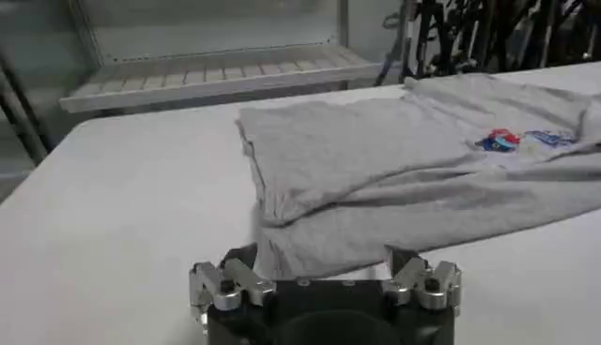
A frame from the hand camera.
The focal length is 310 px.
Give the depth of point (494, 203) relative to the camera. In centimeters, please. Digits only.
29
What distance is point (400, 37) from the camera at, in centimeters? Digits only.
126
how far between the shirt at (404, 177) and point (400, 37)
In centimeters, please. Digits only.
113
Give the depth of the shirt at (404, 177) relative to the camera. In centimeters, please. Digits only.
33
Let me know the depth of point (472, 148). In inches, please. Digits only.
15
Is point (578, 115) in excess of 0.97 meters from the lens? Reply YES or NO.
NO
